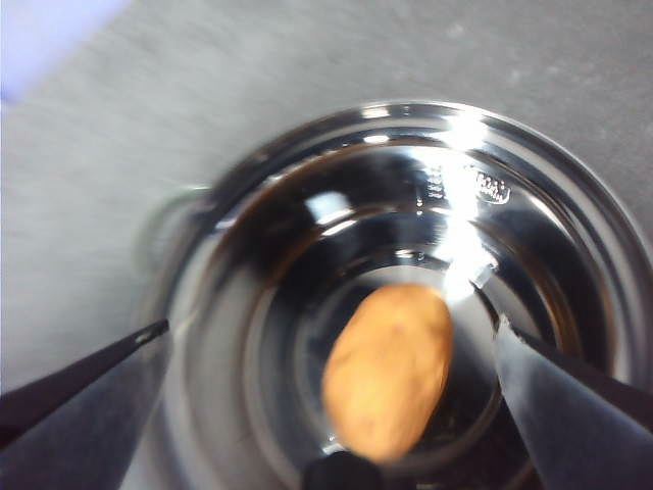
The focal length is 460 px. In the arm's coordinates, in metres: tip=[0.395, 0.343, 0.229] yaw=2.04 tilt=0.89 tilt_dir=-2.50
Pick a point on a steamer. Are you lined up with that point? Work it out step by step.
Steamer: pixel (571, 214)
Spot straight below the gripper: (376, 398)
Error right in the image ≈ 0.094 m
Error up in the image ≈ 0.069 m
Image right, in the arm's axes = (cos(yaw), sin(yaw)) = (cos(2.04), sin(2.04)) = (-0.452, 0.892)
Image up, in the arm's axes = (-sin(yaw), cos(yaw)) = (-0.892, -0.452)
Move = error right * image right + error up * image up = 0.094 * (-0.452, 0.892) + 0.069 * (-0.892, -0.452) = (-0.104, 0.053) m
Target = tip + move = (0.395, 0.343) + (-0.104, 0.053) = (0.291, 0.396) m
Length of the move = sqrt((-0.104)^2 + 0.053^2) = 0.117 m
Lined up (within 0.02 m)? 0.117 >= 0.02, so no
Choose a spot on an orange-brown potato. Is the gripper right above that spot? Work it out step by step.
Orange-brown potato: pixel (390, 371)
Spot straight below the gripper: (376, 398)
Error right in the image ≈ 0.008 m
Error up in the image ≈ 0.012 m
Image right, in the arm's axes = (cos(yaw), sin(yaw)) = (cos(2.04), sin(2.04)) = (-0.452, 0.892)
Image up, in the arm's axes = (-sin(yaw), cos(yaw)) = (-0.892, -0.452)
Move = error right * image right + error up * image up = 0.008 * (-0.452, 0.892) + 0.012 * (-0.892, -0.452) = (-0.014, 0.002) m
Target = tip + move = (0.395, 0.343) + (-0.014, 0.002) = (0.381, 0.345) m
Length of the move = sqrt((-0.014)^2 + 0.002^2) = 0.014 m
Lined up (within 0.02 m)? 0.014 < 0.02, so yes
